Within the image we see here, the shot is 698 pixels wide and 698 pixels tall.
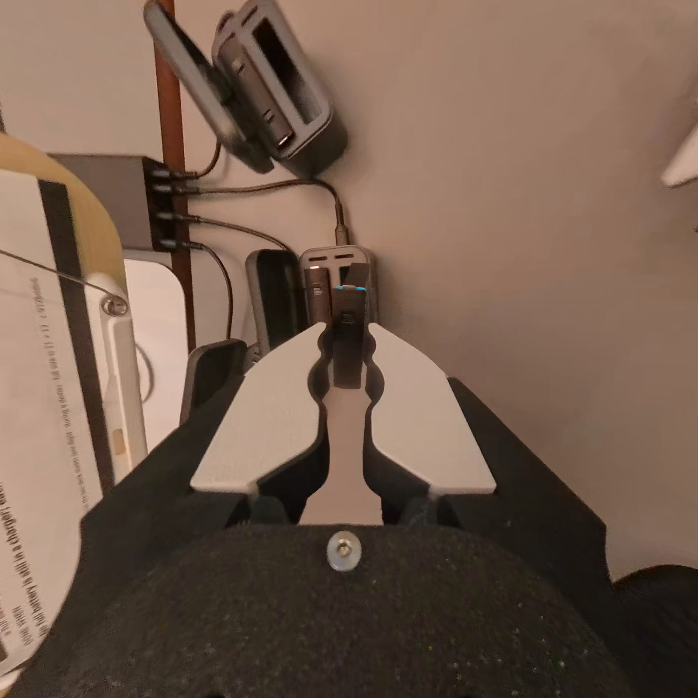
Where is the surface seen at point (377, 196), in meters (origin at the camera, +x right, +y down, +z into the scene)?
(0.021, -0.114, 0.219)

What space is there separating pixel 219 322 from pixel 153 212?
3.91 inches

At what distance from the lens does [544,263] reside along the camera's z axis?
210 mm

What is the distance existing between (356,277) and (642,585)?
35.9cm

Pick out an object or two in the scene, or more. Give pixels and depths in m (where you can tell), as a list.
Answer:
- open charger [341,264]
- black battery [348,340]: 0.139 m
- dark plug box [124,204]: 0.230 m

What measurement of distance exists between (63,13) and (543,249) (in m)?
0.404

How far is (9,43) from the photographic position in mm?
239

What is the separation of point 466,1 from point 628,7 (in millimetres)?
90

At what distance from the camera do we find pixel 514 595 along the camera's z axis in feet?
0.146

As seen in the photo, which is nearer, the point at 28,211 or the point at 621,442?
the point at 28,211

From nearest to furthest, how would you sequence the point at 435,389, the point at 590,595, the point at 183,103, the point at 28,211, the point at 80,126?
the point at 590,595, the point at 435,389, the point at 28,211, the point at 183,103, the point at 80,126

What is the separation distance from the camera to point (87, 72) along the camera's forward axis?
0.234 m

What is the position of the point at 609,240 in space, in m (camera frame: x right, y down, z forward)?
(0.177, -0.074, 0.199)

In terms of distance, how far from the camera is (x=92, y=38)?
227 mm

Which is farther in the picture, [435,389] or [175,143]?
[175,143]

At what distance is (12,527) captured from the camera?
0.529ft

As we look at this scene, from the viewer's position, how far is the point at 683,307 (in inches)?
7.90

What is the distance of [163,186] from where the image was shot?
0.228 meters
